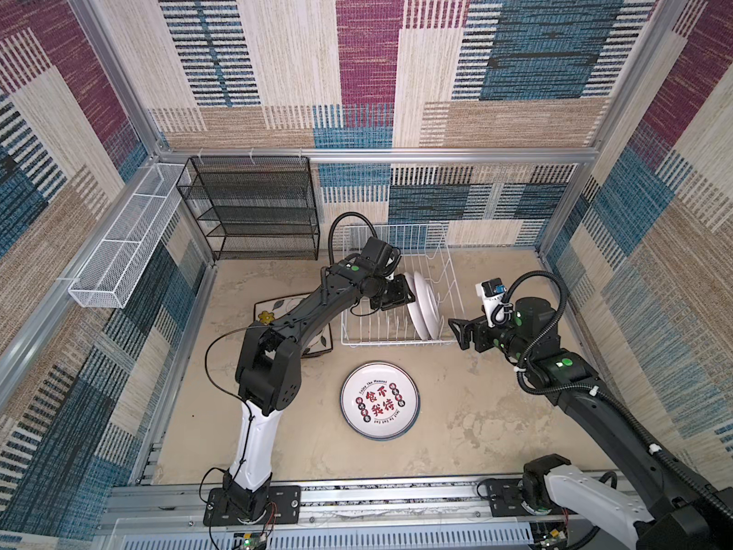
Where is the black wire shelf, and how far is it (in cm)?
(246, 207), 111.2 cm
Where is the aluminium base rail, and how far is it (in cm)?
(436, 515), 74.1 cm
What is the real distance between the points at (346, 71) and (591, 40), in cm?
54.7
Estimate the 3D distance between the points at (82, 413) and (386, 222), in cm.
93.1
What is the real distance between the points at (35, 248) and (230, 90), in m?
0.526
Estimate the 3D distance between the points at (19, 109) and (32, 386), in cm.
46.4
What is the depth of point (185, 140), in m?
0.931
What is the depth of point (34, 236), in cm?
60.1
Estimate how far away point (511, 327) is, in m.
0.674
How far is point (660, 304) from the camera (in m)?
0.778
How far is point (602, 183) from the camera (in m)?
0.955
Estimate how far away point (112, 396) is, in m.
0.787
